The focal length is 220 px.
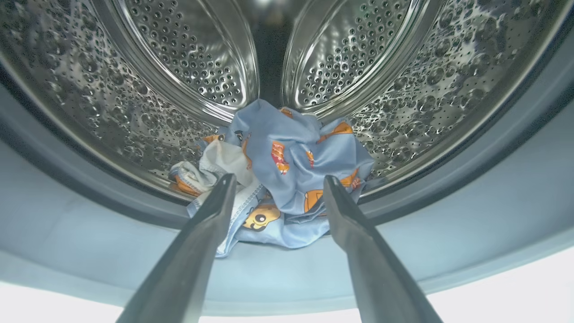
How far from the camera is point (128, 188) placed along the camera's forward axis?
20.8 cm

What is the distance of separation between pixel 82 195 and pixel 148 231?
0.060 metres

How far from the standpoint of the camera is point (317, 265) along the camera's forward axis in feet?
0.651

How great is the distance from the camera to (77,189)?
6.76 inches

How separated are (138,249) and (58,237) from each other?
0.186 feet

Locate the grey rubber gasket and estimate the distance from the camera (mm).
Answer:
(89, 224), 167 mm

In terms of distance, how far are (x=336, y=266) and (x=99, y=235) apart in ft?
0.644

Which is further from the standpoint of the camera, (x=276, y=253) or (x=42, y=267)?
(x=276, y=253)

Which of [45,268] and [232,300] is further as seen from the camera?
[232,300]

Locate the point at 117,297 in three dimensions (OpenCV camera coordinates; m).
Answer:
(-0.127, 0.108, 0.159)

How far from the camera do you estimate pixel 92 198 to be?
0.179m

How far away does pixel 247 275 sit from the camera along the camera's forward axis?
0.202 metres

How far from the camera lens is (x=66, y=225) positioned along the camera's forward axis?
0.151 metres

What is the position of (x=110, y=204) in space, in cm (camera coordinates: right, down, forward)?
(-15.5, 4.4, 19.0)

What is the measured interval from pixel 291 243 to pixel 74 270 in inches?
6.52

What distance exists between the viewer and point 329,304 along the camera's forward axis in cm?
17.9

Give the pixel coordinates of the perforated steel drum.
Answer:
[179,50]

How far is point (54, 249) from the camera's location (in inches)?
5.45
